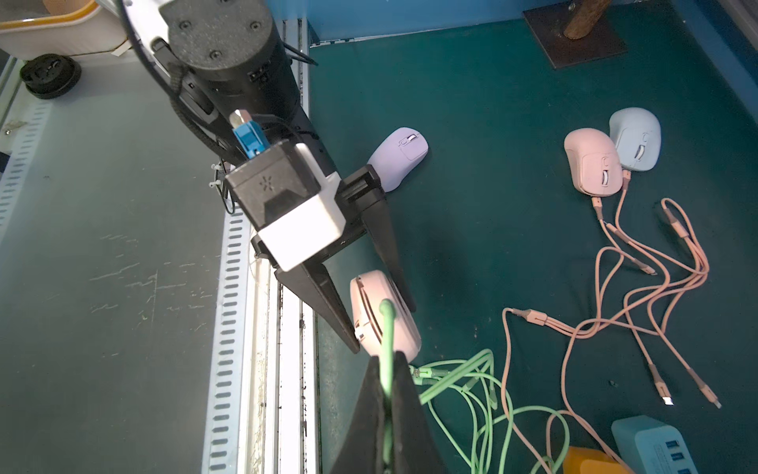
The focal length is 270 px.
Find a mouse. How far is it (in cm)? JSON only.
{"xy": [401, 152], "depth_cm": 39.6}
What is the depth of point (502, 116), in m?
0.454
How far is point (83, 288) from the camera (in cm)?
37.5
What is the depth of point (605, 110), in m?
0.453
